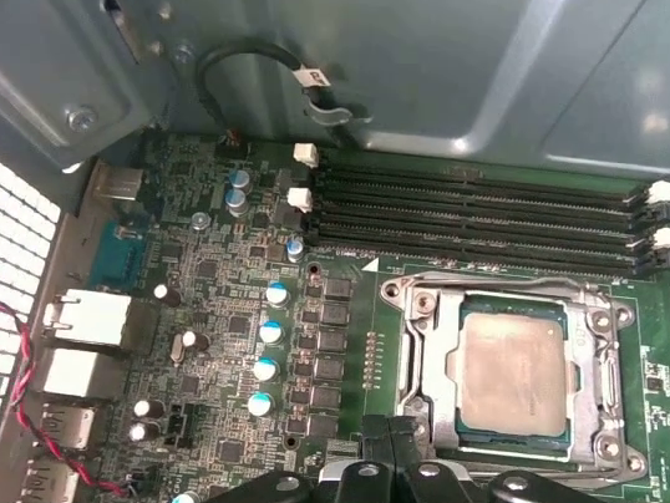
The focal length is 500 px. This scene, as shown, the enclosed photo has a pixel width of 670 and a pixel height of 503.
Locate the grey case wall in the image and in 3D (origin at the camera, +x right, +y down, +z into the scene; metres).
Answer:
[460,44], at (0.041, -0.068, 0.159)

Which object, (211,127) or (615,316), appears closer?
(615,316)

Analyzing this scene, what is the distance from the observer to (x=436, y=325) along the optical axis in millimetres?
189

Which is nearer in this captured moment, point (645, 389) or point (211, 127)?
point (645, 389)

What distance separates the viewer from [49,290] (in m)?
0.166

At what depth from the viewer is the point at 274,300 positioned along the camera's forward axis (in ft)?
0.619

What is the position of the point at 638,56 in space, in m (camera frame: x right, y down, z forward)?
(0.095, -0.061, 0.150)

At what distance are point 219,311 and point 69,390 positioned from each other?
0.058 metres

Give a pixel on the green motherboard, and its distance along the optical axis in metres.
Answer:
(221, 316), 0.196 metres

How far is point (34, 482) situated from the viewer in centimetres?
16.3

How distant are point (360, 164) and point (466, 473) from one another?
138 mm

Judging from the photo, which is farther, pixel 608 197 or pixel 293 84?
pixel 608 197

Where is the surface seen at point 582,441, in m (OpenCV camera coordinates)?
(0.089, 0.068, 0.173)

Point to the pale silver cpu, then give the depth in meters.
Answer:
(514,374), 0.180 meters

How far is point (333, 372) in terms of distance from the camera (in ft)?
0.598

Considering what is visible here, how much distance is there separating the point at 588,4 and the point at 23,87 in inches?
6.06

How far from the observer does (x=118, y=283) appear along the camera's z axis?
7.64 inches

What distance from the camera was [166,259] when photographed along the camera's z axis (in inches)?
8.00

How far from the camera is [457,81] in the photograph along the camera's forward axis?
17.7cm

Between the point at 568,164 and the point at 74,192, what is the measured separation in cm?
19.8

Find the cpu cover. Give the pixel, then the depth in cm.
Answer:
[508,300], 19.4 cm
